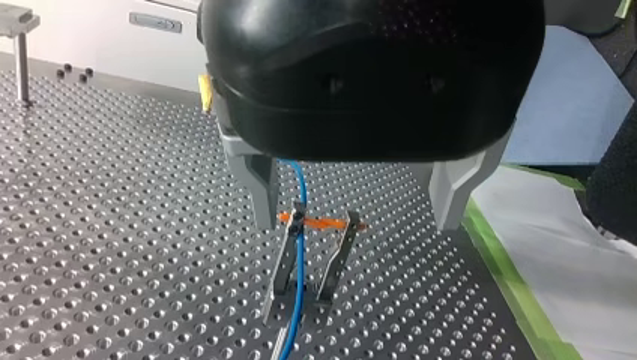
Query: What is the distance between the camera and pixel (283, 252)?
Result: Pixel (283, 252) sits about 0.197 meters away.
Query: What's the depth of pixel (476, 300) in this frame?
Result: It's 0.453 meters away.
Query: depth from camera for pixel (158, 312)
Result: Its depth is about 0.339 meters.
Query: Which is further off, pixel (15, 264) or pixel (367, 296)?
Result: Probably pixel (367, 296).
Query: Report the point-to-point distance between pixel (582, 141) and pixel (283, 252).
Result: Estimated: 0.888 meters.
